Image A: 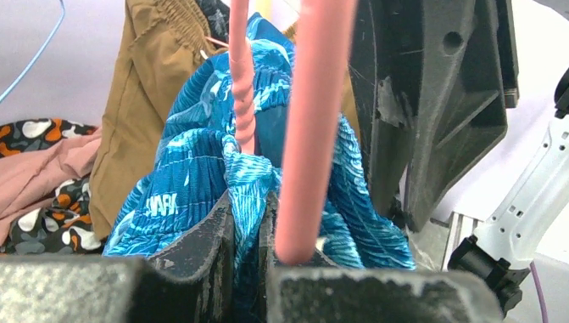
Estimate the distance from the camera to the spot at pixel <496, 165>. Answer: 74.6 centimetres
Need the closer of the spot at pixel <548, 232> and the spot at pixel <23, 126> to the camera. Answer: the spot at pixel <23, 126>
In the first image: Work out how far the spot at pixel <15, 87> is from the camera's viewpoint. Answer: 59.7 centimetres
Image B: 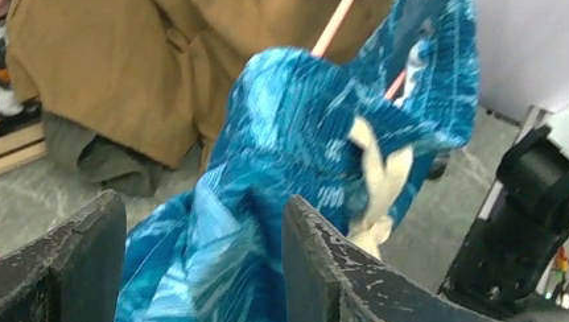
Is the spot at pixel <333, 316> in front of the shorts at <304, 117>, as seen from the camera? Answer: yes
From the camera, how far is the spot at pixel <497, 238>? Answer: 61.9 centimetres
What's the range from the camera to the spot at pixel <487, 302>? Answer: 59.6 centimetres
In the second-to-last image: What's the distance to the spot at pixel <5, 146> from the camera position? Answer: 60.5 centimetres
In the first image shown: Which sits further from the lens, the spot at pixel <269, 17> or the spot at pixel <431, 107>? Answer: the spot at pixel <269, 17>
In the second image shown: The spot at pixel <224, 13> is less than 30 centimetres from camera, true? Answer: no
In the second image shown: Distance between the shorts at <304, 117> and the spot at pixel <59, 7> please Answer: 49.1 centimetres
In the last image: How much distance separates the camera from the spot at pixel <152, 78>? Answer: 62.7 centimetres
